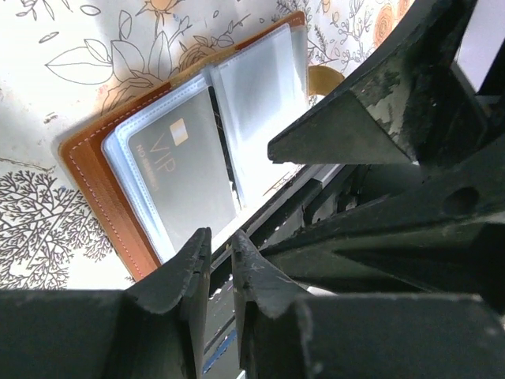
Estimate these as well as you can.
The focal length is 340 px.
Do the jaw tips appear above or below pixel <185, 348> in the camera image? Above
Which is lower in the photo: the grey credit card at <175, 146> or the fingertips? The fingertips
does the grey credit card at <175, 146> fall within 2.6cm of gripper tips No
